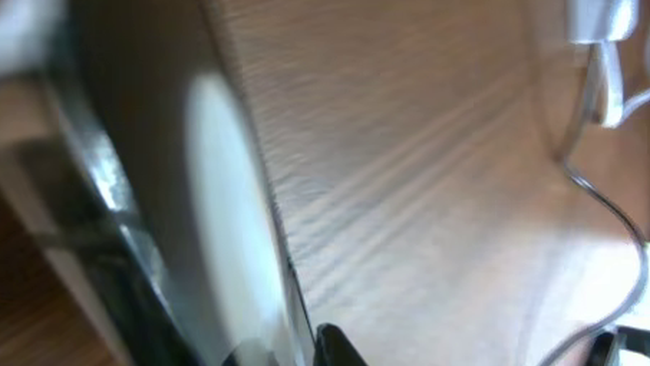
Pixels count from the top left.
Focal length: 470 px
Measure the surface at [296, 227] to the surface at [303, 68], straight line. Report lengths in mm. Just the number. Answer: 51
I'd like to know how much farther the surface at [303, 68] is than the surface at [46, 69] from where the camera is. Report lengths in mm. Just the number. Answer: 70
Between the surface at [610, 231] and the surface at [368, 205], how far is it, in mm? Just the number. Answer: 432
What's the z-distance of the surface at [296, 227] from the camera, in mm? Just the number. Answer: 153
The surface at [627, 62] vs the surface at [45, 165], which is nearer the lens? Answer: surface at [45, 165]
